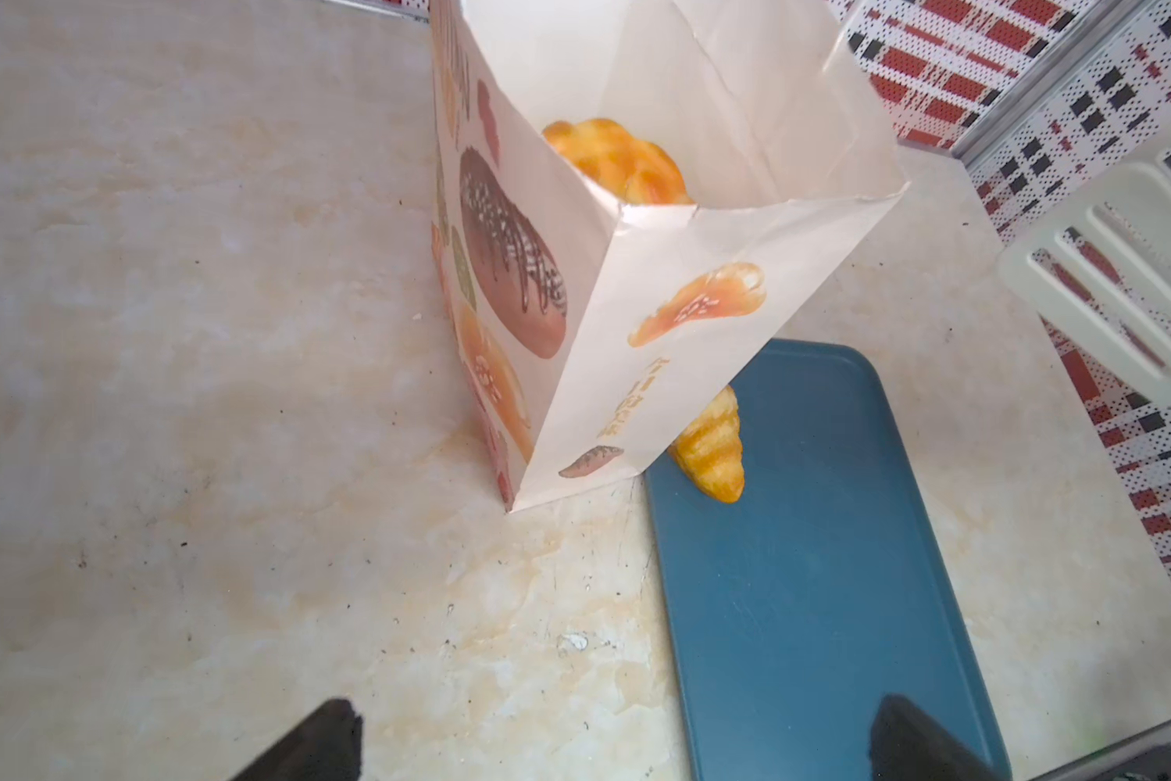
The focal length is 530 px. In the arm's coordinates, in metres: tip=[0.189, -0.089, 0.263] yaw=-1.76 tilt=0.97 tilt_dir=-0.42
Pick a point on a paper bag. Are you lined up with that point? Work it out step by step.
Paper bag: at (665, 291)
Spot straight below the gripper: (471, 722)
Error right in the image ≈ 0.028 m
Error up in the image ≈ 0.120 m
Image right, in the arm's axes = (cos(yaw), sin(yaw)) = (cos(-1.76), sin(-1.76)) = (-0.188, -0.982)
Image up, in the arm's axes = (-sin(yaw), cos(yaw)) = (0.982, -0.188)
Move = error right × image right + error up × image up = 0.028 × (-0.188, -0.982) + 0.120 × (0.982, -0.188) = (0.113, -0.050) m
Target = tip + move = (0.189, -0.089) + (0.113, -0.050) = (0.302, -0.139) m
Length of the move = √(0.113² + (-0.050)²) = 0.124 m
Lined up (within 0.02 m)? 0.124 ≥ 0.02, so no
